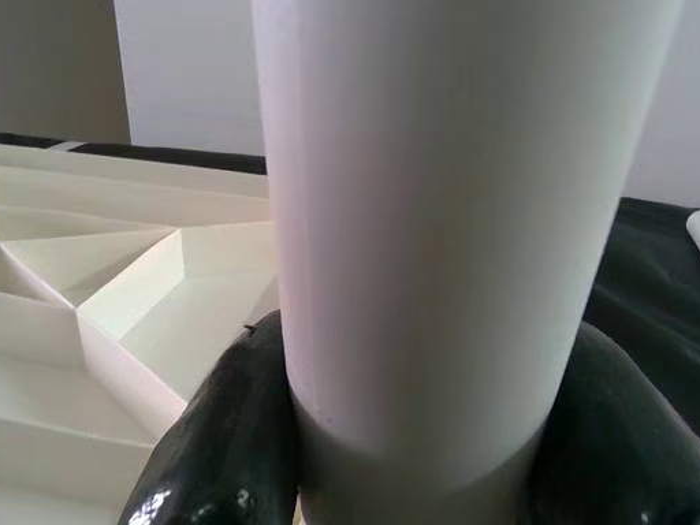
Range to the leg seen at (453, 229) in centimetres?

5.1

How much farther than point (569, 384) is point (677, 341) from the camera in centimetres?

25.3

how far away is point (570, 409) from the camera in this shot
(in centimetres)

6.3

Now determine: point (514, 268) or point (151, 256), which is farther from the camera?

point (151, 256)

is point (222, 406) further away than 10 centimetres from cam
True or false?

False.

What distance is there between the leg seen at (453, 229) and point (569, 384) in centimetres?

2.8

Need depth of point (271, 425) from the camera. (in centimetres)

6.2

